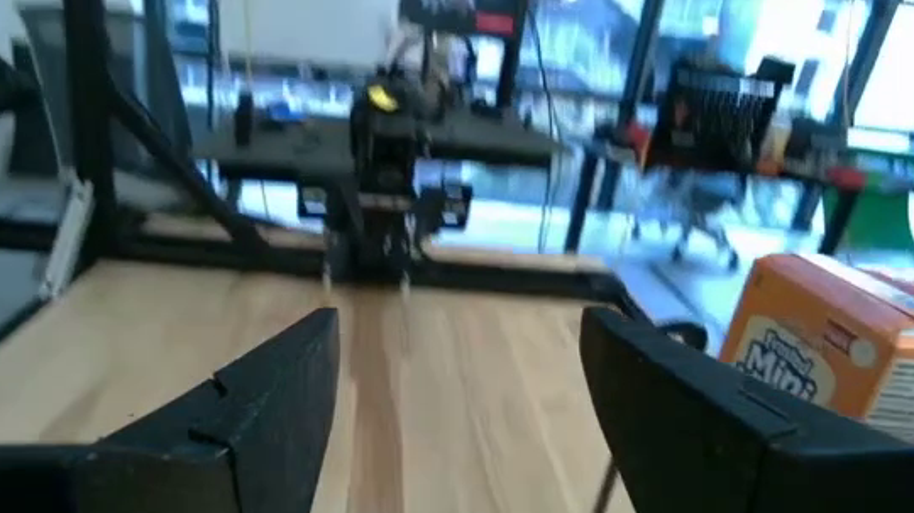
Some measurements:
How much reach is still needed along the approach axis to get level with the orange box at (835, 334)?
Approximately 8.3 centimetres.
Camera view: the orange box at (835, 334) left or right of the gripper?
Right, no doubt.
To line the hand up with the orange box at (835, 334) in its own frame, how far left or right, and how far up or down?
You'd move 14.7 centimetres to the right and 5.1 centimetres down.
